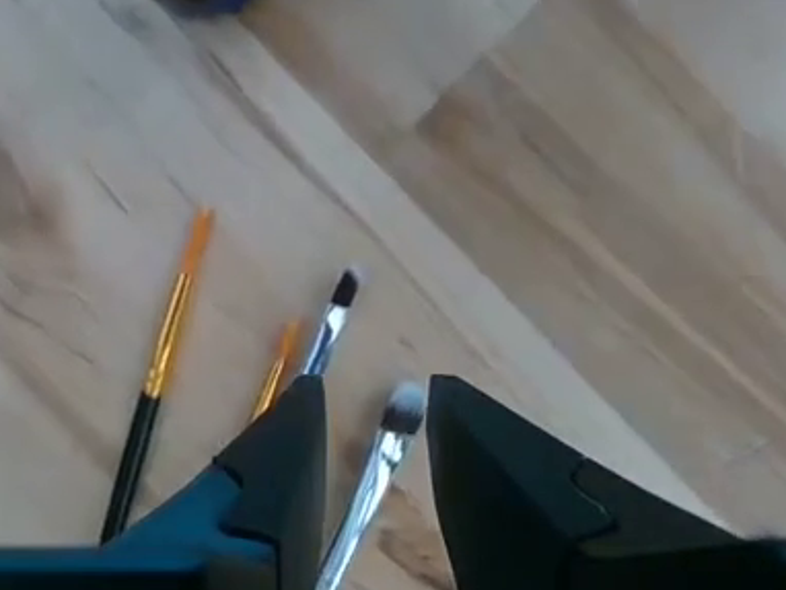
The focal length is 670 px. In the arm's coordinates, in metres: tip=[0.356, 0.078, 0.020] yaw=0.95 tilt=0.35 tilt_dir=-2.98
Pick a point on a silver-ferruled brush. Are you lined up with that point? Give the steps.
Silver-ferruled brush: pixel (369, 480)
Going straight down, the gripper lands at: (410, 356)
Error right in the image ≈ -0.007 m
Error up in the image ≈ -0.027 m
Image right, in the arm's axes = (cos(yaw), sin(yaw)) = (cos(0.95), sin(0.95)) = (0.582, 0.813)
Image up, in the arm's axes = (-sin(yaw), cos(yaw)) = (-0.813, 0.582)
Move = error right × image right + error up × image up = -0.007 × (0.582, 0.813) + (-0.027) × (-0.813, 0.582) = (0.018, -0.021) m
Goal = tip + move = (0.356, 0.078) + (0.018, -0.021) = (0.374, 0.057) m
Distance to move = √(0.018² + (-0.021)²) = 0.028 m
Lined up (within 0.02 m)? 0.028 ≥ 0.02, so no
